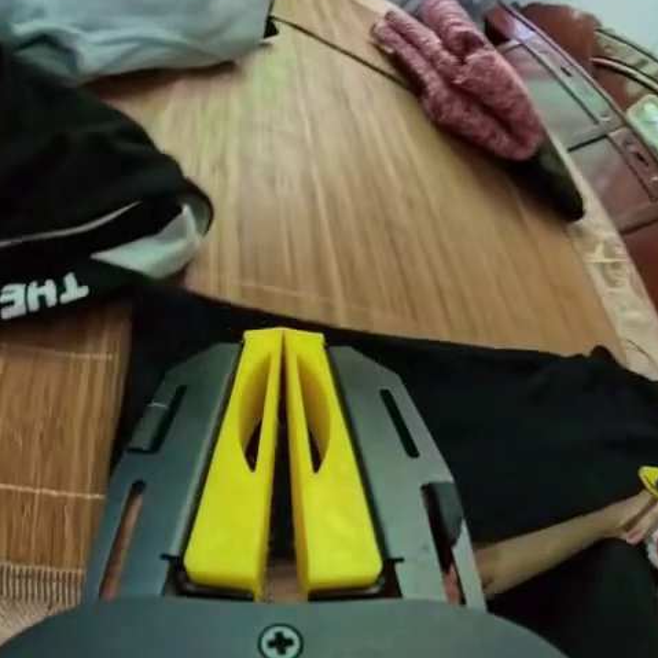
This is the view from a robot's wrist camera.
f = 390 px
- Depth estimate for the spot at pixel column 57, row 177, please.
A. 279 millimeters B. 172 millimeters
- B. 172 millimeters
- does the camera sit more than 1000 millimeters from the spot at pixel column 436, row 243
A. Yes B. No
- B. No
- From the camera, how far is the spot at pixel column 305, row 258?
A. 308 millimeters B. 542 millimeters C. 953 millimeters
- A. 308 millimeters
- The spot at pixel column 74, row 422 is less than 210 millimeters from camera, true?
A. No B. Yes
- B. Yes
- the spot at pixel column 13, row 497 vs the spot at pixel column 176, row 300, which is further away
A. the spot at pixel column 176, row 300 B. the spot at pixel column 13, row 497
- A. the spot at pixel column 176, row 300
